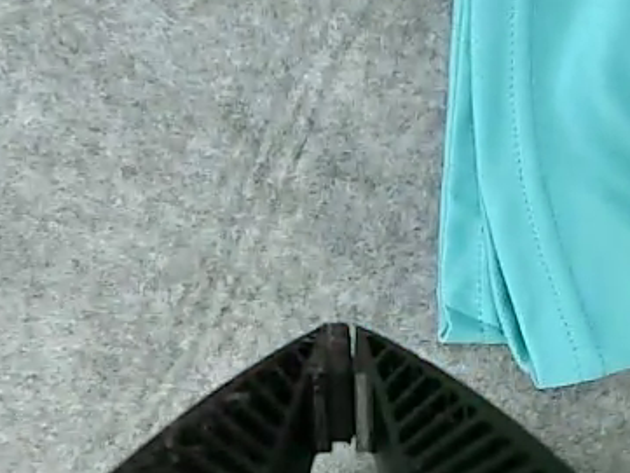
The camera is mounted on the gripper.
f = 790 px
<question>What depth does the camera see the teal hem near 505,227 at? Answer in cm.</question>
<answer>22 centimeters</answer>
<question>What's the camera depth reading for the point at 615,72? Answer in cm.</question>
<answer>21 centimeters</answer>
<question>Can you tell how far the point at 119,337 is from the camera? Answer in cm.</question>
<answer>25 centimeters</answer>
<question>Between the teal hem near 505,227 and the point at 116,384, how far is it? Answer in cm.</question>
<answer>13 centimeters</answer>
<question>Please report the distance between the lens and the point at 32,9. Answer in cm.</question>
<answer>23 centimeters</answer>
